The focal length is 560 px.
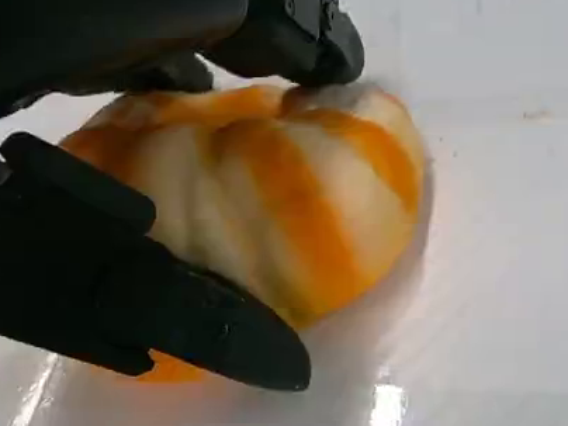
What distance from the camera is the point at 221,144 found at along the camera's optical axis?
12.8 cm

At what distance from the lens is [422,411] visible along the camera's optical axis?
0.12 m

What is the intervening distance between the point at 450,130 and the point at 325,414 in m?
0.09

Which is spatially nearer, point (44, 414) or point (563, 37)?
point (44, 414)

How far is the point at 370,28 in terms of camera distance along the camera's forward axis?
0.21 m

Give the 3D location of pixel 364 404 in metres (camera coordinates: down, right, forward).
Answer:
(0.043, 0.018, 0.130)

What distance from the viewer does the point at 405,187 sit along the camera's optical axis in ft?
0.46

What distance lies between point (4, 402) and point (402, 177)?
0.418 ft

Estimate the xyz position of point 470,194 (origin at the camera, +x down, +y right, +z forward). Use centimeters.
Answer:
(-0.5, 5.1, 15.6)

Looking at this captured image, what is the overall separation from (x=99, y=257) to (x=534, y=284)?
0.330 feet

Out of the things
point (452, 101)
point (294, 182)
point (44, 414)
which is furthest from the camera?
point (452, 101)

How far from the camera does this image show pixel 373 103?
0.476 feet

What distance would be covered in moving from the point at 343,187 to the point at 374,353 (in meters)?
0.04

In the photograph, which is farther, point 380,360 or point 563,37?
point 563,37

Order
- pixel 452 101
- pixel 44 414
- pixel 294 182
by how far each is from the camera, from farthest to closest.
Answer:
pixel 452 101, pixel 44 414, pixel 294 182

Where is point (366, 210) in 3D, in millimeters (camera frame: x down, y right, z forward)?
(-1, 19, 130)

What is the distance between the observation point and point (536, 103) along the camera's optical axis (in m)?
0.17

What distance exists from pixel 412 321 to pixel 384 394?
0.75 inches

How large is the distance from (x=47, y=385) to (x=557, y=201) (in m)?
0.15

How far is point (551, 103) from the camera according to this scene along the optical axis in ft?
0.55

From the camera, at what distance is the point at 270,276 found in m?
0.12

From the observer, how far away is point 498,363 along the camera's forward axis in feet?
0.41

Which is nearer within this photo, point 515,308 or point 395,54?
point 515,308
